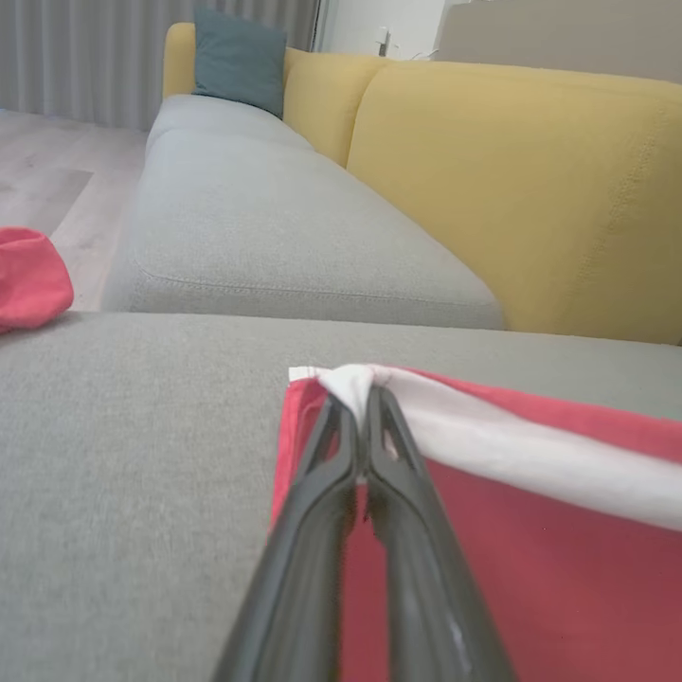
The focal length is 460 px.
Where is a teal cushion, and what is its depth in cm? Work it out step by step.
Pixel: (238, 45)
Edges: (196, 49), (282, 73)
Size in the image = √((282 − 196)² + (73 − 49)²) = 89 px
True size ≈ 43.1 cm
Depth = focal length × true size / size in the image = 460 × 43.1 / 89 = 222.8 cm
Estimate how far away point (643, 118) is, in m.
0.588
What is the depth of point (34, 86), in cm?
284.3
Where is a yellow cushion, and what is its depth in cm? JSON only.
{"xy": [579, 178], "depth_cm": 64.7}
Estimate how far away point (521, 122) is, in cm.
76.4
